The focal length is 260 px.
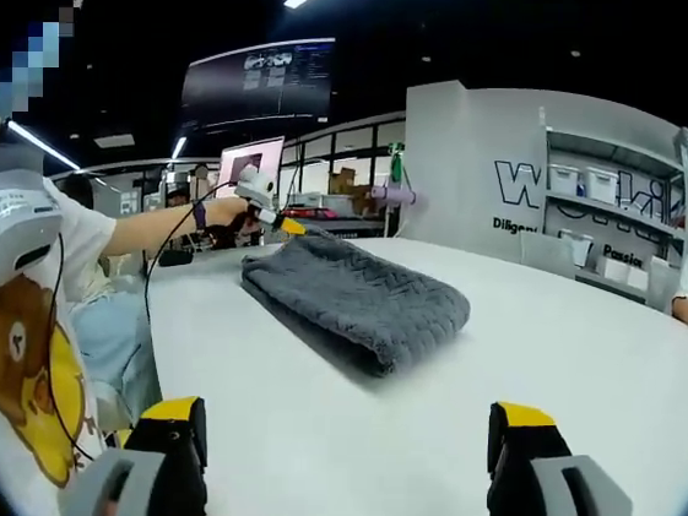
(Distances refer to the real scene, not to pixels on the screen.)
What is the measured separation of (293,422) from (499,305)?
42.0 centimetres

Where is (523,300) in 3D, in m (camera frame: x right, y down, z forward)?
(0.379, 0.083, 0.448)

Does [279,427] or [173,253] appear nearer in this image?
[279,427]

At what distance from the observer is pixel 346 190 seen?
116.71 inches

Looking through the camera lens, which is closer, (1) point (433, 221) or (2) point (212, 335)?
(2) point (212, 335)

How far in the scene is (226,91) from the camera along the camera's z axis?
0.704 metres

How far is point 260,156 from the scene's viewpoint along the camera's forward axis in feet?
2.611

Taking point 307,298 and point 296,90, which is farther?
point 296,90

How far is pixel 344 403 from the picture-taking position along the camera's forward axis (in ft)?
0.593

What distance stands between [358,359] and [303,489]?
15.3cm

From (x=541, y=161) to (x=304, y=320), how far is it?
2685mm

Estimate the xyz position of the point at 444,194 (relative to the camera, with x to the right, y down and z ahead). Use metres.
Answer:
(1.085, -0.710, 2.614)

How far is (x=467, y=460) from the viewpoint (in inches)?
4.65

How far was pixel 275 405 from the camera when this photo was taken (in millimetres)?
173

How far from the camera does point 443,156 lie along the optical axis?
257.0cm

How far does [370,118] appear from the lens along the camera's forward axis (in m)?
3.799

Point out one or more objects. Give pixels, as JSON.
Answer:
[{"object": "white counter", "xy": [568, 357]}]

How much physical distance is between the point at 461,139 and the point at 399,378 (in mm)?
2880
